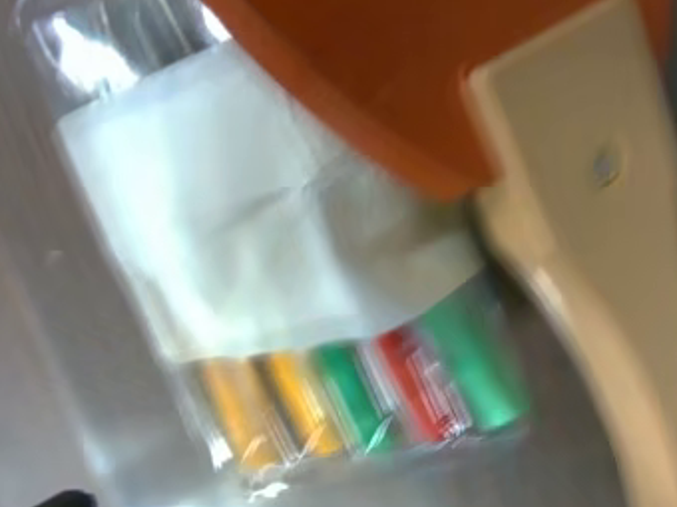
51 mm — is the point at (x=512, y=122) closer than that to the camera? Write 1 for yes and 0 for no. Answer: 0
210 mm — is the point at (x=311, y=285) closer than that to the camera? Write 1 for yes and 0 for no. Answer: 1
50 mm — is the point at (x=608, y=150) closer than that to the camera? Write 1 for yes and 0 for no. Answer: 0
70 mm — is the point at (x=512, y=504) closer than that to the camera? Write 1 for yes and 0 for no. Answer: 0
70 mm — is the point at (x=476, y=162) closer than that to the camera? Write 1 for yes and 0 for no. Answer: 0
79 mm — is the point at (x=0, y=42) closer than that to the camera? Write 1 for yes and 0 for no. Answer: 0
